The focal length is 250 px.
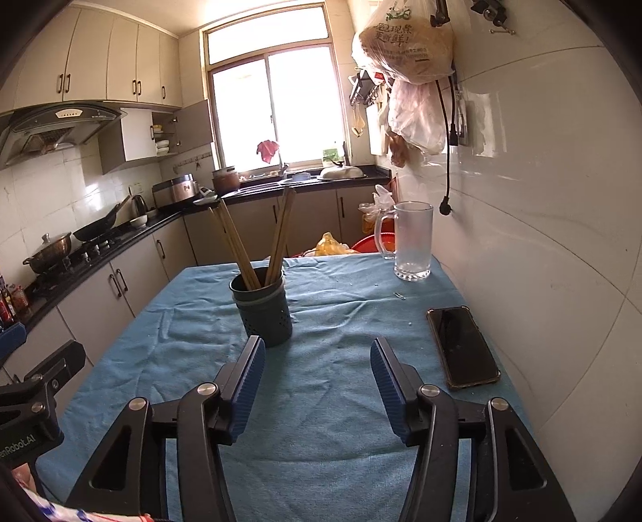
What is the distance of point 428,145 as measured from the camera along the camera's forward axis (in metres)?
0.563

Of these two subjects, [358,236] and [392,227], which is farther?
[358,236]

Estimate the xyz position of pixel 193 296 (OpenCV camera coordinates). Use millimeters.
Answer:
(-295, 45, 536)

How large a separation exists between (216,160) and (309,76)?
1.102 m

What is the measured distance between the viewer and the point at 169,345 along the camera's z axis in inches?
15.07

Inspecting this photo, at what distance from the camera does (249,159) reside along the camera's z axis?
195.8 cm

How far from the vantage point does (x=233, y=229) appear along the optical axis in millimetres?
362

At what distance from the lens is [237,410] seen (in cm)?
7.3

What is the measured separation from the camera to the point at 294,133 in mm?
1830

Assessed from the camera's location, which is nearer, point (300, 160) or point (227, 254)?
point (227, 254)

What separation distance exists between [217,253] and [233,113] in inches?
50.53

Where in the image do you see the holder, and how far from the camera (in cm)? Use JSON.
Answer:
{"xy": [263, 309], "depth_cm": 33.7}

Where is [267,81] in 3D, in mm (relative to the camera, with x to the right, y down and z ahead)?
(-429, -1687, 1600)

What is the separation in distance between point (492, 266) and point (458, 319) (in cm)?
21.6

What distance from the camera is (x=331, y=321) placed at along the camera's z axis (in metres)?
0.407

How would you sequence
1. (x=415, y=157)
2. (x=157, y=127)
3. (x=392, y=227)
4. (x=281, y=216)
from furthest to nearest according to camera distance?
1. (x=157, y=127)
2. (x=392, y=227)
3. (x=415, y=157)
4. (x=281, y=216)

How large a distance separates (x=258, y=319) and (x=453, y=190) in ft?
2.023

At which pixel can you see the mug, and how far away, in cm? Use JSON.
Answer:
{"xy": [411, 241], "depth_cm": 45.9}

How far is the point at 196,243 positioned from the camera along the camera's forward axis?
5.450 ft
